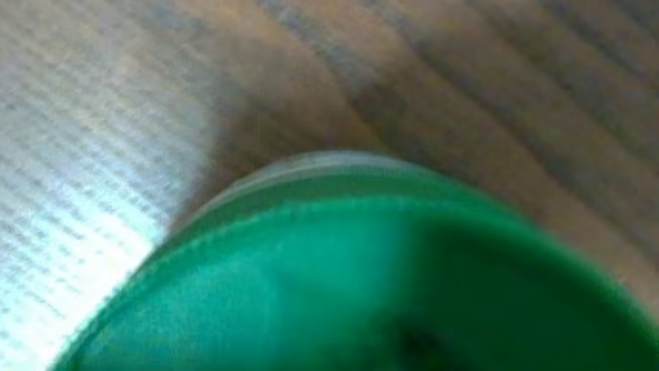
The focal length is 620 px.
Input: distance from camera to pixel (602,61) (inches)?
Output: 5.2 in
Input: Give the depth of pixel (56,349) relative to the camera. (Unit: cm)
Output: 13.7 cm
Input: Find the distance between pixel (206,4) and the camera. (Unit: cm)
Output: 13.0 cm
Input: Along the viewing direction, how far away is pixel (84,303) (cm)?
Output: 13.6 cm
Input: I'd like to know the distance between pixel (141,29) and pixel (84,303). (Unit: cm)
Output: 6.2 cm
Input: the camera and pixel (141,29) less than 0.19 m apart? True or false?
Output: true
